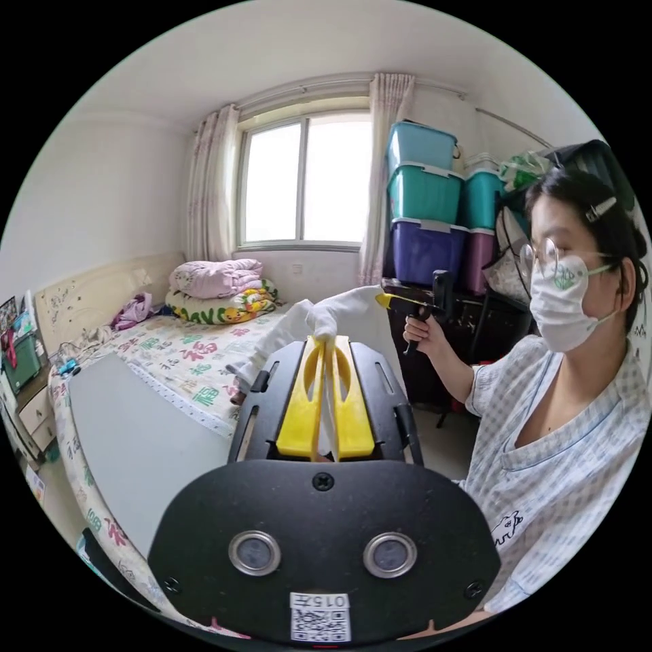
depth of point (464, 202)
Give it in m. Format: JSON
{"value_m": 0.8}
Need to know the nearer one: point (221, 176) or point (254, 227). Format: JSON
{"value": "point (221, 176)"}
Is point (225, 324) farther from the camera than point (295, 221)? Format: JSON
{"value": false}
Point (412, 207) — depth? Give it in m. Format: JSON
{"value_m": 0.8}
